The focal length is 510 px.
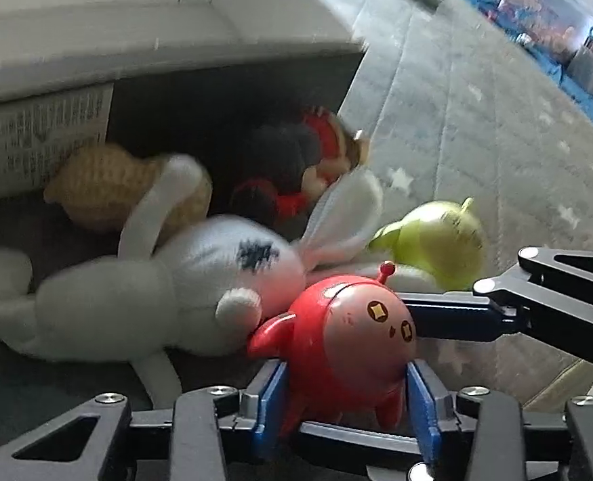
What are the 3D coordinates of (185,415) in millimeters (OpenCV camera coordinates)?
(-22, 34, 93)

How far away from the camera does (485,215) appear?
1.073 feet

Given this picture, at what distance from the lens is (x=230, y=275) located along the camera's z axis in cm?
17.1

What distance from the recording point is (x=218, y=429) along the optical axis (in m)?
0.089

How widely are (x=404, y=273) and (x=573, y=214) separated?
24.9 cm

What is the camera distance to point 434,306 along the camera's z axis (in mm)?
180

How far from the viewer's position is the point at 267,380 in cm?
12.6

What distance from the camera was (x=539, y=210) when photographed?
1.181 feet

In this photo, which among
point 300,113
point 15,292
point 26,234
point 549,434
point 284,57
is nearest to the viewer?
point 549,434

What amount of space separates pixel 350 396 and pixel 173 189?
3.91 inches

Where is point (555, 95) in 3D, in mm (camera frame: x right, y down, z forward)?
(319, -185, 549)

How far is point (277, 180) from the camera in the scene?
0.215 m

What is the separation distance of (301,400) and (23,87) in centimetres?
14.7

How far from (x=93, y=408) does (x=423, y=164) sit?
0.292 m

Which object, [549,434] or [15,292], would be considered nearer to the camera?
[549,434]

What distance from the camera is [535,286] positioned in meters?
0.172

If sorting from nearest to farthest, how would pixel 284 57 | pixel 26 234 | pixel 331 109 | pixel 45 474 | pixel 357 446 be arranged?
1. pixel 45 474
2. pixel 357 446
3. pixel 26 234
4. pixel 284 57
5. pixel 331 109

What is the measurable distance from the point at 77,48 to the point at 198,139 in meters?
0.133

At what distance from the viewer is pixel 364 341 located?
152 mm

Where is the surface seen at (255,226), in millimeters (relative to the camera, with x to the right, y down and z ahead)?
(-16, -5, 195)

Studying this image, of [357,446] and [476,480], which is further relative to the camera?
[357,446]

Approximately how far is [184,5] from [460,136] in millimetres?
248

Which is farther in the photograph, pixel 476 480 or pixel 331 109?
pixel 331 109
